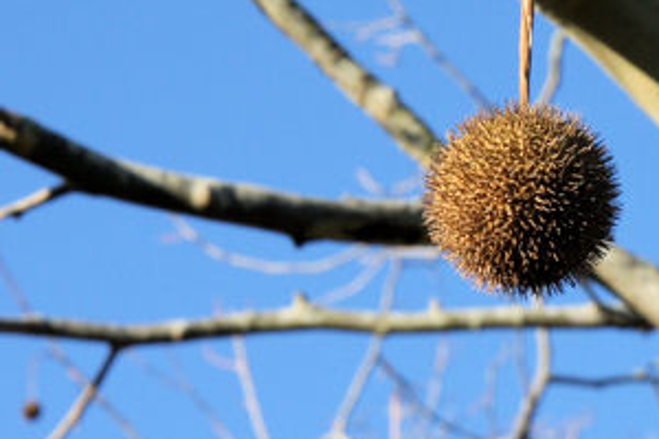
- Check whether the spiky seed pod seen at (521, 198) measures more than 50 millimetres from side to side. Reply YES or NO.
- NO
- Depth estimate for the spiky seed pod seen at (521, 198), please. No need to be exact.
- 32 centimetres
